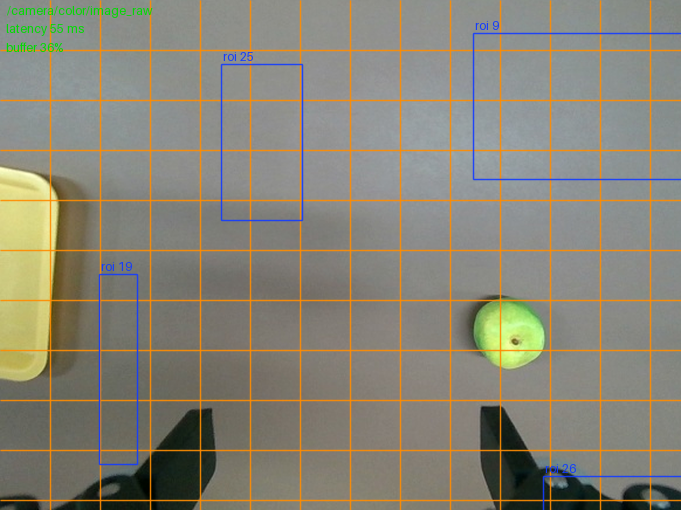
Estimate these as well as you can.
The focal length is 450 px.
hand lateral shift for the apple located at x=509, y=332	Right 164mm
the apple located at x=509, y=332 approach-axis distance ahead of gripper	340mm
